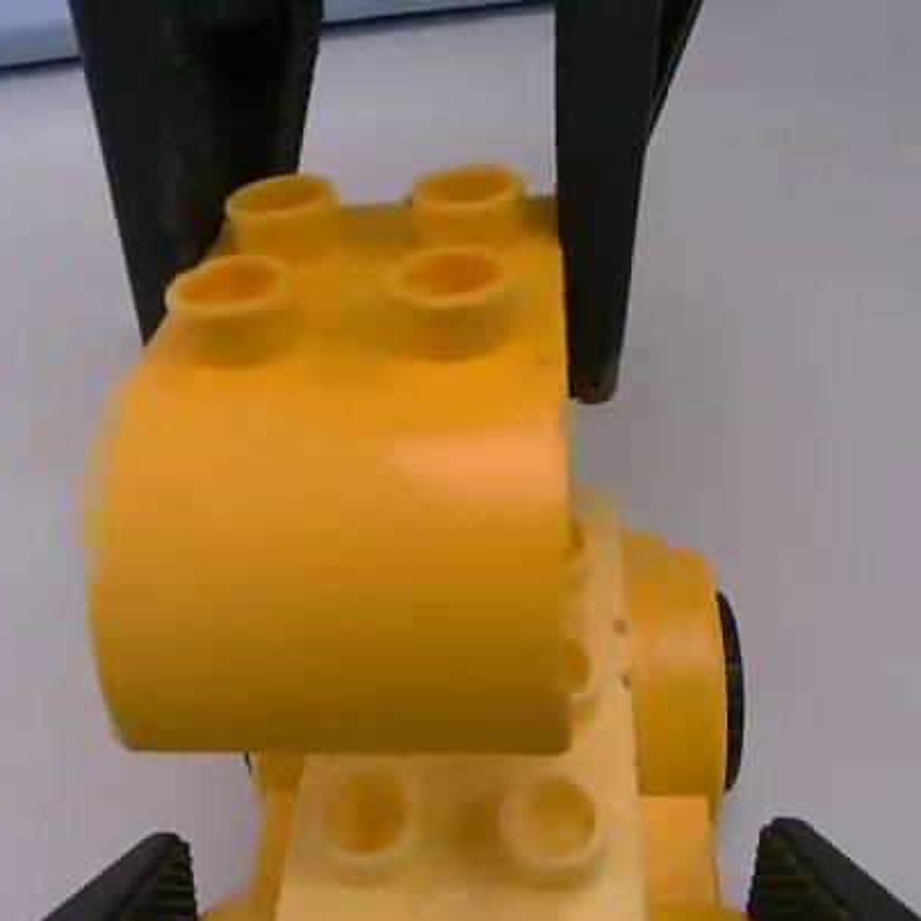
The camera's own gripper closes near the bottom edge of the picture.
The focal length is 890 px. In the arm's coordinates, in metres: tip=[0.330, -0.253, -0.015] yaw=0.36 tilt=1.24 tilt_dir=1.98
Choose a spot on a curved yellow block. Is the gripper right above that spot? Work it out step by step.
Curved yellow block: at (329, 561)
Where the gripper would land: (473, 878)
Error right in the image ~ -0.001 m
Error up in the image ~ -0.004 m
Image right, in the arm's axes = (cos(yaw), sin(yaw)) = (cos(0.36), sin(0.36)) = (0.936, 0.352)
Image up, in the arm's axes = (-sin(yaw), cos(yaw)) = (-0.352, 0.936)
Move = error right * image right + error up * image up = -0.001 * (0.936, 0.352) + (-0.004) * (-0.352, 0.936) = (0.000, -0.004) m
Target = tip + move = (0.330, -0.253) + (0.000, -0.004) = (0.330, -0.257) m
Length of the move = sqrt(0.000**2 + (-0.004)**2) = 0.004 m
Lined up (within 0.02 m)? 0.004 < 0.02, so yes
